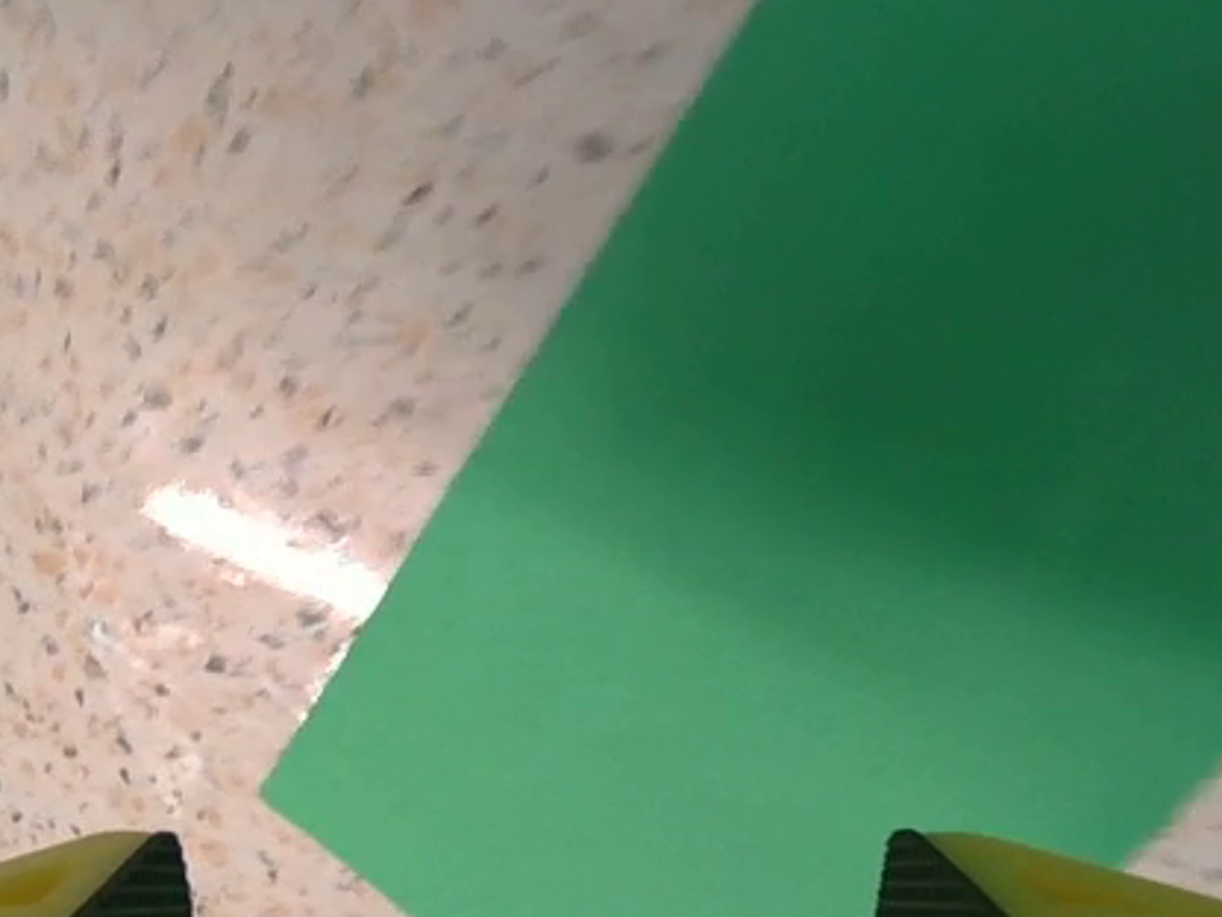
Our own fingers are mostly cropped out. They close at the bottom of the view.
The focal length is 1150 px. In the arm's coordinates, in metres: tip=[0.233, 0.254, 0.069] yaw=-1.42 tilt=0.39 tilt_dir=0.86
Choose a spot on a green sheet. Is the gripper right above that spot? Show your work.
Green sheet: pixel (979, 418)
Spot straight below the gripper: (653, 650)
Error right in the image: about 0.039 m
Error up in the image: about 0.031 m
Image right, in the arm's axes = (cos(yaw), sin(yaw)) = (cos(-1.42), sin(-1.42)) = (0.150, -0.989)
Image up, in the arm's axes = (-sin(yaw), cos(yaw)) = (0.989, 0.150)
Move = error right * image right + error up * image up = 0.039 * (0.150, -0.989) + 0.031 * (0.989, 0.150) = (0.037, -0.034) m
New position = tip + move = (0.233, 0.254) + (0.037, -0.034) = (0.270, 0.220) m
Length of the move = sqrt(0.037^2 + (-0.034)^2) = 0.050 m
Lined up (within 0.02 m)? 0.050 >= 0.02, so no
